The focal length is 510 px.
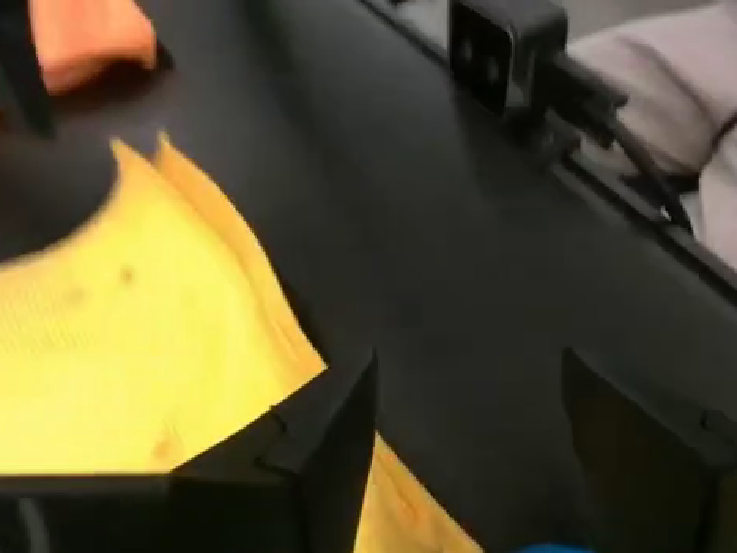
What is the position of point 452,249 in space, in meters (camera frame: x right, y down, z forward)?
(0.034, -0.011, 0.200)

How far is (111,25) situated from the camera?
1.038 feet

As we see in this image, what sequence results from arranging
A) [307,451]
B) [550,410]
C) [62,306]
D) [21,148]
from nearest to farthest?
[307,451] → [550,410] → [62,306] → [21,148]

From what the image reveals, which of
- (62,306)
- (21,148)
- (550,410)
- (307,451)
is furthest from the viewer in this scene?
(21,148)

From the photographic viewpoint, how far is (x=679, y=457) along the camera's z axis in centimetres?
6.1

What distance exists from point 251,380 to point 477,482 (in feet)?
0.27

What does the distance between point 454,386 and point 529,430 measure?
2.8cm

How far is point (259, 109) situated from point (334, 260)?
112 millimetres

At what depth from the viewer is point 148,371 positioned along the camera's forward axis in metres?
0.19

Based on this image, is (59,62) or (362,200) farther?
(59,62)

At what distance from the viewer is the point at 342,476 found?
78mm

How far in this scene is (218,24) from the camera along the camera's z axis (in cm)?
32.9

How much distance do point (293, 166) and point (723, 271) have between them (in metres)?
0.18

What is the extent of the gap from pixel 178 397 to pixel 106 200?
11.9 cm

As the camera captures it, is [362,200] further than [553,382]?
Yes

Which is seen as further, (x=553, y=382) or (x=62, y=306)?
(x=62, y=306)

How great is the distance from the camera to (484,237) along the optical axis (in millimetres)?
200

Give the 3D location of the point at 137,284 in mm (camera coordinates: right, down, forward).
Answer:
(-92, 3, 216)

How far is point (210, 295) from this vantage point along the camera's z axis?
203 mm

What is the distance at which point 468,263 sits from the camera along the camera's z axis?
7.68 inches

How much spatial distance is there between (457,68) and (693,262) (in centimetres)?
13.4

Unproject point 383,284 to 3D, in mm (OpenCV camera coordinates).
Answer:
(6, 3, 198)

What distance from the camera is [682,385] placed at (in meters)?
0.15
